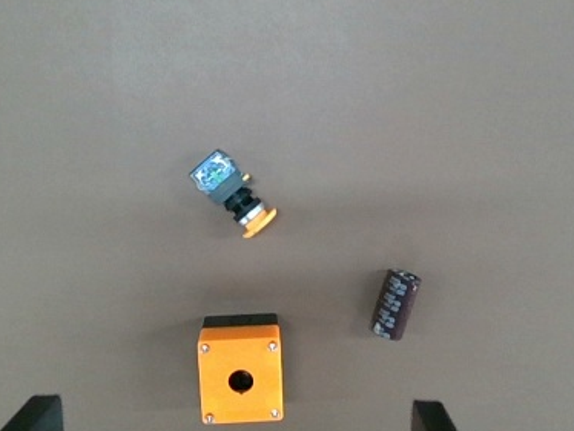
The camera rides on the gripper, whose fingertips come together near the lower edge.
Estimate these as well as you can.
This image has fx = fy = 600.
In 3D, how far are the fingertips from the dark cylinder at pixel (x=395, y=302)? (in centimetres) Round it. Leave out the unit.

41

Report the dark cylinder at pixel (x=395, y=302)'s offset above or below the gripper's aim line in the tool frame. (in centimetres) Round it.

down 8

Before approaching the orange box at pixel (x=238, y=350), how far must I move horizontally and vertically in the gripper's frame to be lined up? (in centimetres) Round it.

left 2, down 11

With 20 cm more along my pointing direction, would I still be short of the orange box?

Yep.

